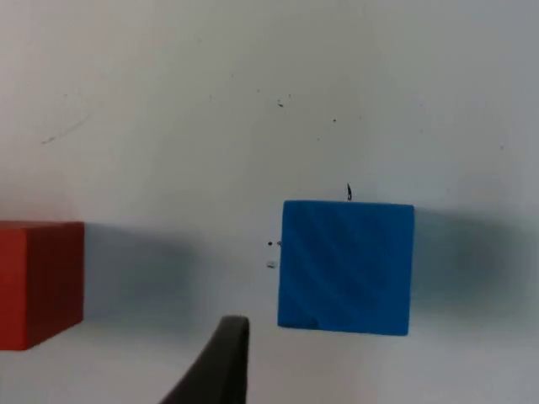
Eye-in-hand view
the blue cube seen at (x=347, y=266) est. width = 4.8 cm
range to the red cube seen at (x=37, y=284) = 21.5 cm
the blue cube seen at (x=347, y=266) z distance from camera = 19.0 cm
